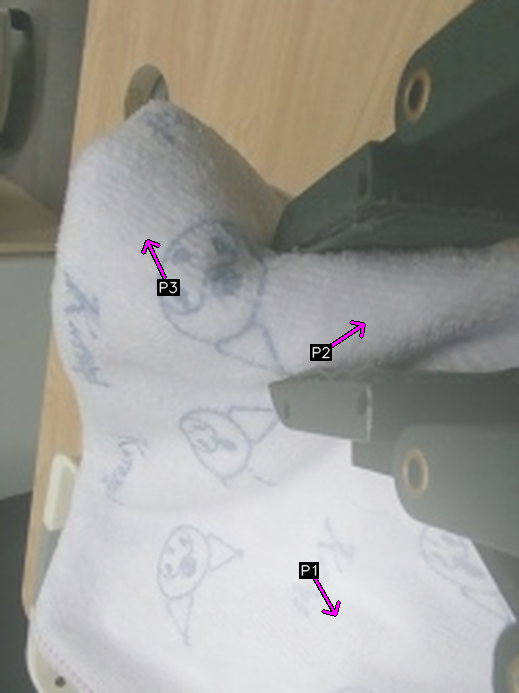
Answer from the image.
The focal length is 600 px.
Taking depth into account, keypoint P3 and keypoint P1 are 7.4 cm apart.
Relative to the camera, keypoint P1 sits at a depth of 10.8 cm.
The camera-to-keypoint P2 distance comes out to 9.0 cm.
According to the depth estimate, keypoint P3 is 9.3 cm from the camera.
